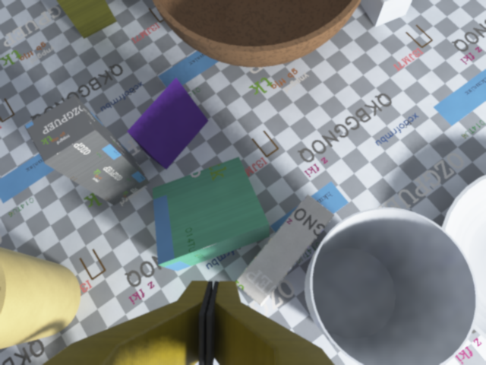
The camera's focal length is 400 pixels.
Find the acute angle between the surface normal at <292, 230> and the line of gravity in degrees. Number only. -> 0
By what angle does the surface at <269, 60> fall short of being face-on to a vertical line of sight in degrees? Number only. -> 75
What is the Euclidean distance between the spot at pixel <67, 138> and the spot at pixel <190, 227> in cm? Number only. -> 11.2
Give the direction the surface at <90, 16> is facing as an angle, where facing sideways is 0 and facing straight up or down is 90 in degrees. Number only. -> 0
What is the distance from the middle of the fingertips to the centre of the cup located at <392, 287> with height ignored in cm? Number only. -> 8.6
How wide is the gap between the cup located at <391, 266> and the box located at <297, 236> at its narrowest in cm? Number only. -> 0.8
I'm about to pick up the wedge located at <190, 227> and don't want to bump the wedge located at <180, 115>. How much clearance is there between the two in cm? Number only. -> 1.3
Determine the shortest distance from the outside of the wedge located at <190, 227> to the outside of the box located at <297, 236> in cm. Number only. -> 0.6
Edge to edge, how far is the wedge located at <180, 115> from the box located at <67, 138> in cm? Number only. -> 1.2
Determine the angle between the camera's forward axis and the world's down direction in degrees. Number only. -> 17
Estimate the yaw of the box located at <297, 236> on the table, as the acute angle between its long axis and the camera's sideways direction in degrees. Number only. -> 49
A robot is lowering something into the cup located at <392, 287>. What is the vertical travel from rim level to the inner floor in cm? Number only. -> 12.1
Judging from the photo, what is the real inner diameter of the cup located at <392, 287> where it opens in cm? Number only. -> 8.7
